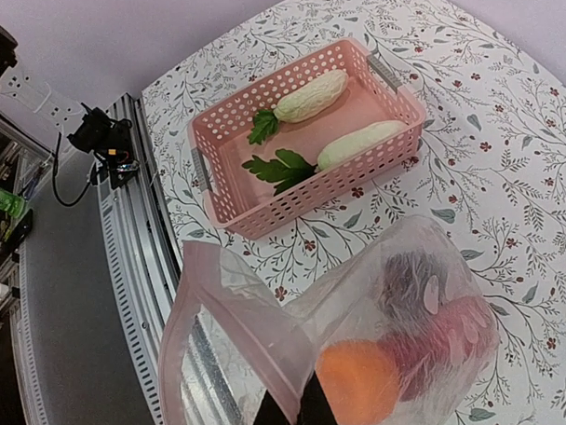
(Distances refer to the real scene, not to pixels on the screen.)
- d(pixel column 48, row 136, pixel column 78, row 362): 657 mm
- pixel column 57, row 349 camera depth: 500 mm
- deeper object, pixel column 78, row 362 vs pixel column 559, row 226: pixel column 78, row 362
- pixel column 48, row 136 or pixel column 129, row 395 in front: pixel column 129, row 395
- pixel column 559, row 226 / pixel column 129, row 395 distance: 672 mm
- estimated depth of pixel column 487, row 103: 400 mm
